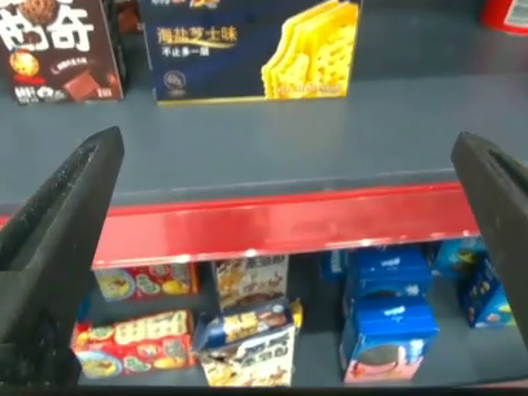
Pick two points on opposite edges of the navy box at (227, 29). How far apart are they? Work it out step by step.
Physical size: about 14.7 cm
Opposite edges: (144, 31), (356, 26)
Size in pixels = sqrt((356 - 144)^2 + (31 - 26)^2) = 212 px
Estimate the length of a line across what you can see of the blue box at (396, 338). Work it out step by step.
Physical size: about 10.5 cm
Opposite edges: (342, 341), (434, 337)
Size in pixels = sqrt((434 - 342)^2 + (341 - 337)^2) = 92 px
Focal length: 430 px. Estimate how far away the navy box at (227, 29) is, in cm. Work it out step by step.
Depth = focal length * physical size / size in pixels = 430 * 14.7 / 212 = 29.8 cm
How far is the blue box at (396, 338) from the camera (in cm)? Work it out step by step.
Depth = focal length * physical size / size in pixels = 430 * 10.5 / 92 = 49.1 cm
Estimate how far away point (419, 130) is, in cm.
31.1
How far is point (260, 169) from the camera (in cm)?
27.3
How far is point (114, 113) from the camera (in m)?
0.310
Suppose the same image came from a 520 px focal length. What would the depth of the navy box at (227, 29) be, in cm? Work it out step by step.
Depth = focal length * physical size / size in pixels = 520 * 14.7 / 212 = 36.1 cm
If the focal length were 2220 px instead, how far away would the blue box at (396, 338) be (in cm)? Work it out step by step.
Depth = focal length * physical size / size in pixels = 2220 * 10.5 / 92 = 253.4 cm
